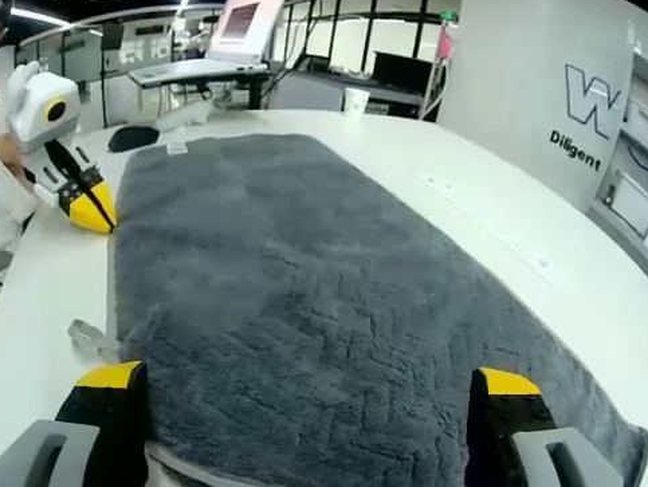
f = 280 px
[INFO] depth to the towel near (338, 297): 20.8 cm
[INFO] closer to camera (the laptop near (244, 28) vs the cup near (354, 103)): the laptop
[INFO] depth at point (409, 154): 55.3 cm
[INFO] distance camera to point (479, 91): 208.3 cm
[INFO] distance camera to point (495, 107): 204.2 cm
[INFO] real distance the towel near (338, 297) to the cup near (354, 103): 69.6 cm
